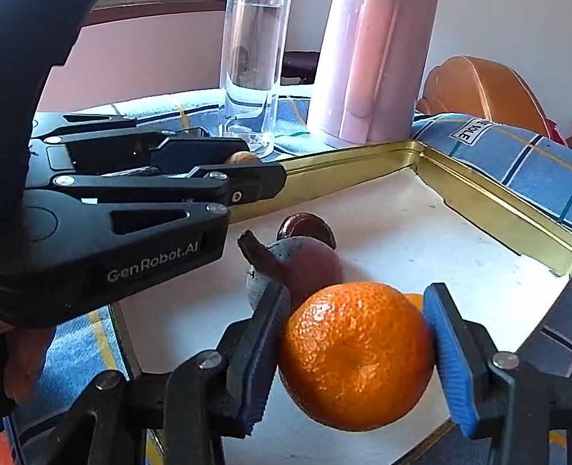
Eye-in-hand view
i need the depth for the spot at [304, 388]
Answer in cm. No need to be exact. Around 9 cm.
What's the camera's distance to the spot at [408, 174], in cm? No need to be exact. It's 33 cm away.
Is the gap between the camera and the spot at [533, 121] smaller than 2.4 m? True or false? true
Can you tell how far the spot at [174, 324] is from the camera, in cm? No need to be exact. 19 cm, roughly.
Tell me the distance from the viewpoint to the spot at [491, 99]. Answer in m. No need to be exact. 1.04 m.
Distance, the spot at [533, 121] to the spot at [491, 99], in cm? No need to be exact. 18 cm or so.
